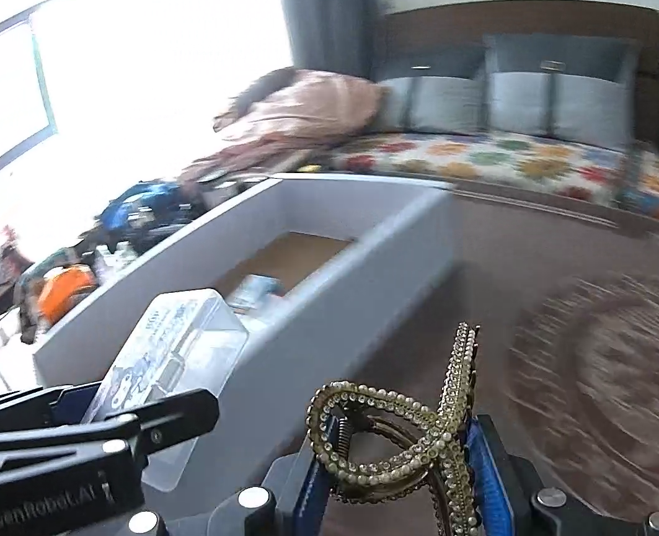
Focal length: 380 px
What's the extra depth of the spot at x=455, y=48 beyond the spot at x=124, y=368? 1196 millimetres
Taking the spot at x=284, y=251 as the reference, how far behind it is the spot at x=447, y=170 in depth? 426 millimetres
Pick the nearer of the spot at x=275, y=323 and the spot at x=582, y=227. the spot at x=275, y=323
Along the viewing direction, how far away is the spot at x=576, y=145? 1020 millimetres
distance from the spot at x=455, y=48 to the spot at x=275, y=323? 1555 millimetres
